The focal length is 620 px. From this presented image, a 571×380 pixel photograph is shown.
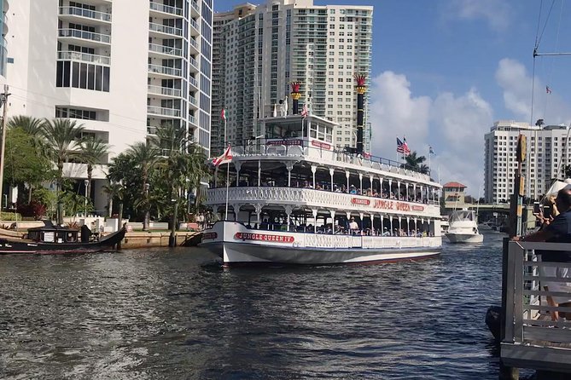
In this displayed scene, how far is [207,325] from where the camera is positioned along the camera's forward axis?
16.8 m

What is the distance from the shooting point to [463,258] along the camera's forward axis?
4778 cm

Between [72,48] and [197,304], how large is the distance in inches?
2151

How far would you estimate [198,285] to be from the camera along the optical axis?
25.2 meters

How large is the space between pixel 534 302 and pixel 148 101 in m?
69.3

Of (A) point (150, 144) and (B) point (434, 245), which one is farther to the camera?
(A) point (150, 144)

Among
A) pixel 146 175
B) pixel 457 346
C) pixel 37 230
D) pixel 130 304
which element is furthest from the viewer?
pixel 146 175

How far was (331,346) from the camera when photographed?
1486cm

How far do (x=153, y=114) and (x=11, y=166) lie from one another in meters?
28.2

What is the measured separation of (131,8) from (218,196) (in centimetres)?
4487

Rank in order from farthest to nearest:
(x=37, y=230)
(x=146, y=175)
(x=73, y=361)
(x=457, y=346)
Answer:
(x=146, y=175), (x=37, y=230), (x=457, y=346), (x=73, y=361)

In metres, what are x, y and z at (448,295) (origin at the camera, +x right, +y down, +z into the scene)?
(6.56, 4.24, 24.83)

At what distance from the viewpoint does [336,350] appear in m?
14.4

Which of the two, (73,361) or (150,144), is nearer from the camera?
(73,361)

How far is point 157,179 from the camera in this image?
194 feet

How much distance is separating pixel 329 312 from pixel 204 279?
924 cm

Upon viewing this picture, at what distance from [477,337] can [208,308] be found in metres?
8.20

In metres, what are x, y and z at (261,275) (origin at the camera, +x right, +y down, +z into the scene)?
(-1.10, 3.95, 28.41)

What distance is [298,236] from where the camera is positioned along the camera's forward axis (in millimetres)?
31203

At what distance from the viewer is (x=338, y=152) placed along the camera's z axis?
34.1 m

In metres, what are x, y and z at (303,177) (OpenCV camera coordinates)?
(1.05, -0.73, 36.28)

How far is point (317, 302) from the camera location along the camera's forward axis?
2134 cm

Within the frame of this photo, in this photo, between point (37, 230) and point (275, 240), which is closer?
point (275, 240)
